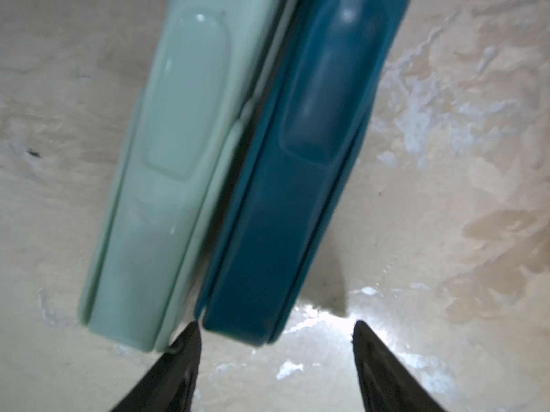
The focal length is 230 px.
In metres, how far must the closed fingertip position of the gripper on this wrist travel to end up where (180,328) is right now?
0.045

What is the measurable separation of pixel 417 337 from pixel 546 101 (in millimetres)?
101

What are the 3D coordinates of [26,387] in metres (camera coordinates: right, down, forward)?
(-0.115, 0.079, 0.112)

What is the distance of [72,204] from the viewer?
0.092 meters

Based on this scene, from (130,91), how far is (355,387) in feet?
0.496

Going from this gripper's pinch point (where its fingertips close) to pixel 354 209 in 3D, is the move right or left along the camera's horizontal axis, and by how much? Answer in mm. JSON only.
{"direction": "right", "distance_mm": 28}

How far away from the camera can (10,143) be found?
87mm

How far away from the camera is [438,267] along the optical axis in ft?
0.314

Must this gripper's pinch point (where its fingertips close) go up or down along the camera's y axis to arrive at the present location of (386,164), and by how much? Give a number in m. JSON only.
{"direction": "up", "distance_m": 0.063}

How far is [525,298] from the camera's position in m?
0.098

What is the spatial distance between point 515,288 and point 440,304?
3.3 cm

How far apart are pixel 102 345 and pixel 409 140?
153mm

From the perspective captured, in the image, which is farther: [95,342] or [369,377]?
[95,342]

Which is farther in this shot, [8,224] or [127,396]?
[8,224]

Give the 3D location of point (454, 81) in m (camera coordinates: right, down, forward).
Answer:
(0.065, -0.042, 0.080)

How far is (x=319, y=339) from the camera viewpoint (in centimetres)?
10.4

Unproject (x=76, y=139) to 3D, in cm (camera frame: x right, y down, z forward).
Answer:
(-7.3, -2.3, 8.7)

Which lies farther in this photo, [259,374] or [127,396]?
[259,374]

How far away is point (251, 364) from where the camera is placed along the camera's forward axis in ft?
0.353

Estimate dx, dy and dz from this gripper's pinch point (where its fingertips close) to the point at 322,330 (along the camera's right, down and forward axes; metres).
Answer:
(0.018, 0.003, 0.007)

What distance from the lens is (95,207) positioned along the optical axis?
9.2 cm

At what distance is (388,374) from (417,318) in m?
0.046

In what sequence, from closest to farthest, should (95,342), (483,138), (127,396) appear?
(127,396) → (483,138) → (95,342)

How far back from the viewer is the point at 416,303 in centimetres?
10.0

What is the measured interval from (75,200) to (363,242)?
0.114 metres

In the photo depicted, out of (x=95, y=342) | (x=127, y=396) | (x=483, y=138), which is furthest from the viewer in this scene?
(x=95, y=342)

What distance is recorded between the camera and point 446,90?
0.265ft
